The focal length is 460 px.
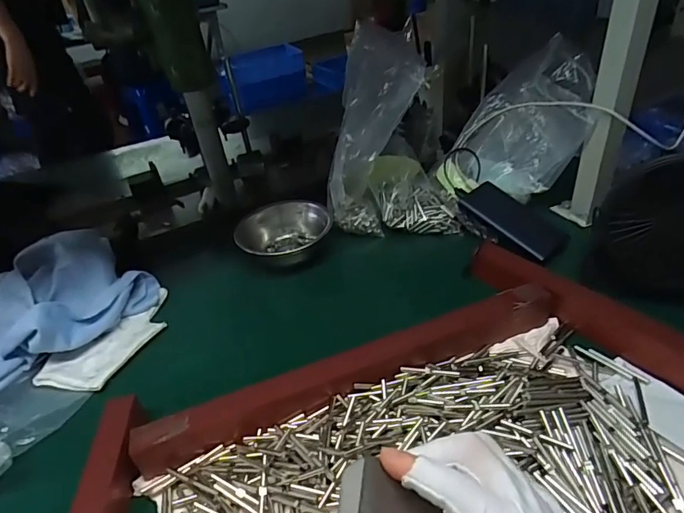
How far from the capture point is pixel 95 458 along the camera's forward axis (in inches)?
14.53

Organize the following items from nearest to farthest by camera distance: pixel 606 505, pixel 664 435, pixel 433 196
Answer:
pixel 606 505 < pixel 664 435 < pixel 433 196

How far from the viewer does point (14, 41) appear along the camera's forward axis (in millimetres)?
1486

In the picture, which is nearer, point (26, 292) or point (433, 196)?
point (26, 292)

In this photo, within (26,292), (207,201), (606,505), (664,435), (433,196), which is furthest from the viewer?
(207,201)

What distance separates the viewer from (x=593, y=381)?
1.291 ft

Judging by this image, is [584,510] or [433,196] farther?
[433,196]

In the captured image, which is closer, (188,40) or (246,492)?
(246,492)

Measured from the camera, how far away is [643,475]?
1.076ft

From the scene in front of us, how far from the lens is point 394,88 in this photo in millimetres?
559

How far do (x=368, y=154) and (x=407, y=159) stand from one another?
89mm

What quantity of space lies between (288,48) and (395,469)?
261.3 cm

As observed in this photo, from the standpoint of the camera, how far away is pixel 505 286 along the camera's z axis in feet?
1.651

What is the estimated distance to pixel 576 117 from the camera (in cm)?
54.2

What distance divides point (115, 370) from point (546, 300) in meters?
0.448

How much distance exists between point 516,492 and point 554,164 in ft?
1.610

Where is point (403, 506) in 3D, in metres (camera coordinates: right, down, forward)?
(0.029, 0.120, 0.223)

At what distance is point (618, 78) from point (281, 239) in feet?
1.470

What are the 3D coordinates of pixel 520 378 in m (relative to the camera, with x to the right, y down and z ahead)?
(0.154, 0.105, 0.401)

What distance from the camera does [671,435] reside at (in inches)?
13.83

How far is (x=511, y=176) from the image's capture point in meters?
0.639

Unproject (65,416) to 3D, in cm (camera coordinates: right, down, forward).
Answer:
(-27.9, 16.1, 46.9)

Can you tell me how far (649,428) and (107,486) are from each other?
0.418 metres
